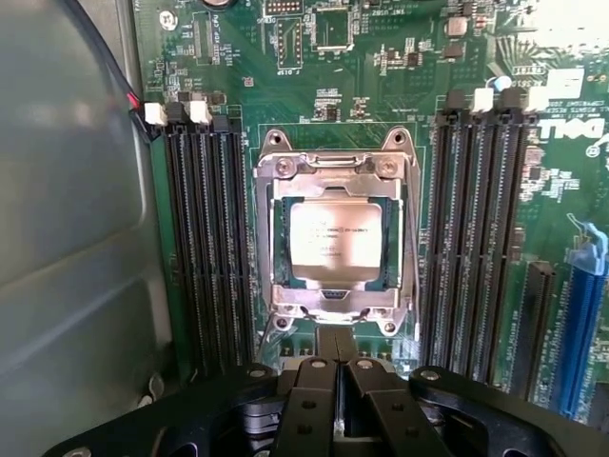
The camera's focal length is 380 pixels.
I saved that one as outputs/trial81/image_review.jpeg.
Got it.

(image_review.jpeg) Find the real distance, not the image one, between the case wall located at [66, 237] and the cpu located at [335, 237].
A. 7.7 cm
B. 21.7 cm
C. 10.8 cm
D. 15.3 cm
C
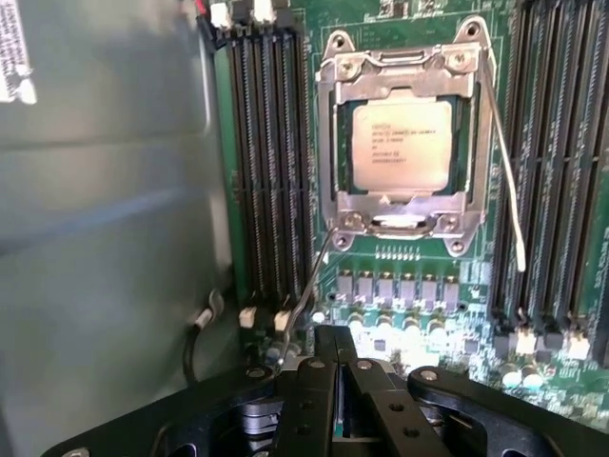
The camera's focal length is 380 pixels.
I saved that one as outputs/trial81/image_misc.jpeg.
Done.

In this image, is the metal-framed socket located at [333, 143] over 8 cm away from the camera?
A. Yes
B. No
A
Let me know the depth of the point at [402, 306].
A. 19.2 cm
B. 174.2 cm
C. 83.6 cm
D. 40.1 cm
A
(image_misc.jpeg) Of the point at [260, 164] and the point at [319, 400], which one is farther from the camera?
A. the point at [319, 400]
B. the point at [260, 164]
B
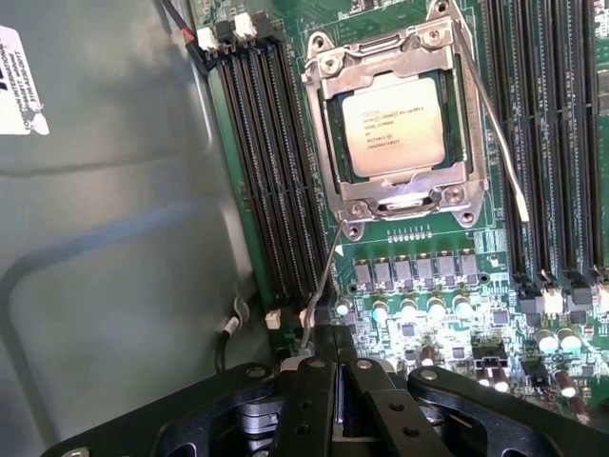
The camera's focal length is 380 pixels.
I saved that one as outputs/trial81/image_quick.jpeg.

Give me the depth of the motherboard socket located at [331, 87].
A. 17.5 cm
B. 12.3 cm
A
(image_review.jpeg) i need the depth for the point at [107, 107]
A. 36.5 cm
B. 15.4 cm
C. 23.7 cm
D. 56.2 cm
B
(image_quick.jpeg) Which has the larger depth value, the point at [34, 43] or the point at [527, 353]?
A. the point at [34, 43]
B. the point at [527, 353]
B
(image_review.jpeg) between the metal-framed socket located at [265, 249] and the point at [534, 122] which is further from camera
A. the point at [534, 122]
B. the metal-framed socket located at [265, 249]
B
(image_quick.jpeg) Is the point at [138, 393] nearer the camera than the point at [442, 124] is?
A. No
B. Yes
B
